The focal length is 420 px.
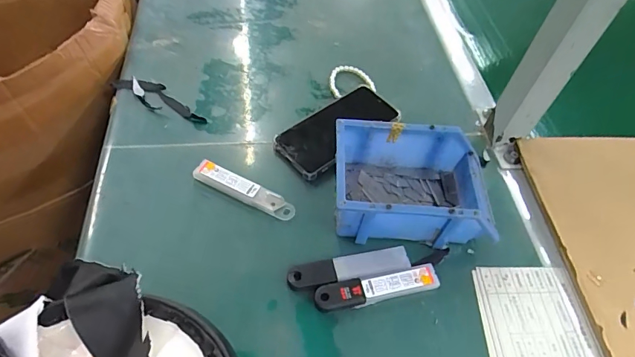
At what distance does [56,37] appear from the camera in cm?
103.3

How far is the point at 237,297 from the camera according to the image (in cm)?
42.6

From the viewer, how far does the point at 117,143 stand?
0.515 metres

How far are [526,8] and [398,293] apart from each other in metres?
0.792

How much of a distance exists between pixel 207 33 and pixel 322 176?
0.328 metres

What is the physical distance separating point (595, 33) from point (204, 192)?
445 millimetres

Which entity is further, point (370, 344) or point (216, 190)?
point (216, 190)

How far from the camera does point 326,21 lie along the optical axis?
66.7 centimetres

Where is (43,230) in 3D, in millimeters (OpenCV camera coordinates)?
(-443, 85, 674)

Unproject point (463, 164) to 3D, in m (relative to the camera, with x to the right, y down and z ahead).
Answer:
(0.173, -0.016, 0.492)

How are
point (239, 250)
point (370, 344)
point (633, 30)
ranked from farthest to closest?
point (633, 30), point (239, 250), point (370, 344)

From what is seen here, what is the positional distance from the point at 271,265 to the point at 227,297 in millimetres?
54

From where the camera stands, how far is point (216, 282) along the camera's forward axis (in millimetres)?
440

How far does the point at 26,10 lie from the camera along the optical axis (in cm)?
98.9

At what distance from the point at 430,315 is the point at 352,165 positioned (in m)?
0.190

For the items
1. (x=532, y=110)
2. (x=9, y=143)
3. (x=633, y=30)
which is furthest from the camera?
(x=633, y=30)

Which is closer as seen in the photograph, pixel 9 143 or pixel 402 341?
pixel 402 341

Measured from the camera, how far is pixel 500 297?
1.425 feet

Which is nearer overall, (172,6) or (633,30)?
(172,6)

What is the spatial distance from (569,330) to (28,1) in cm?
123.0

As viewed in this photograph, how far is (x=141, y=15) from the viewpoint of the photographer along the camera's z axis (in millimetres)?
668

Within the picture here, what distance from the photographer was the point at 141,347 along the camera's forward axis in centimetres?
32.5

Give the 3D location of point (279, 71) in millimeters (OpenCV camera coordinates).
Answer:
(-55, -158, 613)
